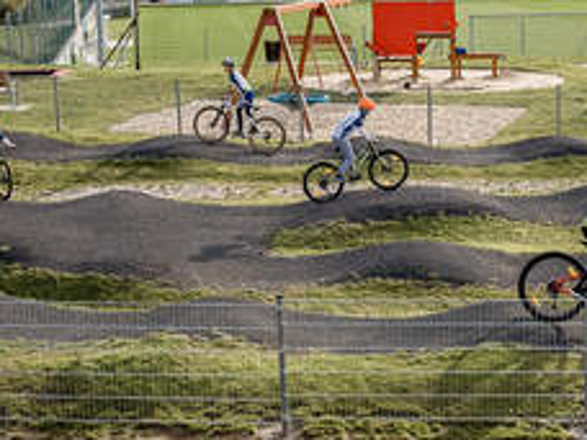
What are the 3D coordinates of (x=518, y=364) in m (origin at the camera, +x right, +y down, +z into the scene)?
(2.31, 1.49, 13.36)

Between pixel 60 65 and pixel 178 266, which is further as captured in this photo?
pixel 60 65

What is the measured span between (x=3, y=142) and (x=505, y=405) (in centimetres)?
1351

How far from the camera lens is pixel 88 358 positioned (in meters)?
13.7

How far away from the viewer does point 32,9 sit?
51318mm

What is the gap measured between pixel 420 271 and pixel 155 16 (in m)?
61.1

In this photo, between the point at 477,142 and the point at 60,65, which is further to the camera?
the point at 60,65

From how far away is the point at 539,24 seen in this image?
62.7 meters

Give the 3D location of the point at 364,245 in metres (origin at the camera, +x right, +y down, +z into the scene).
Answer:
(1.05, 0.38, 19.29)

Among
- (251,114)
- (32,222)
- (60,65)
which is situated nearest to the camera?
(32,222)

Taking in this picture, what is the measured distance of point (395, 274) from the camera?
17079mm

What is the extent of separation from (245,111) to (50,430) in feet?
53.3

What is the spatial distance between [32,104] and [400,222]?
58.1 ft

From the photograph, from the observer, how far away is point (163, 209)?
70.6ft

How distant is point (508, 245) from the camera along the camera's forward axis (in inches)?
746

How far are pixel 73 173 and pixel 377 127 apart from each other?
8.18 metres

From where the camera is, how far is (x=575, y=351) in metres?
12.8

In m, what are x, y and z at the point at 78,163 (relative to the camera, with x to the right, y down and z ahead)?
(-4.15, -1.13, 26.88)

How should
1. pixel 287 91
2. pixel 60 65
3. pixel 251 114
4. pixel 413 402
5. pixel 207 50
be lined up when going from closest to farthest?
pixel 413 402
pixel 251 114
pixel 287 91
pixel 60 65
pixel 207 50

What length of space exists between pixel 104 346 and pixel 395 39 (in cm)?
2642

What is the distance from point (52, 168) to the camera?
26.5m

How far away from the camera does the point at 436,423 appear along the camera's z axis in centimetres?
1235

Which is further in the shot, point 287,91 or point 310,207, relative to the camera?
point 287,91
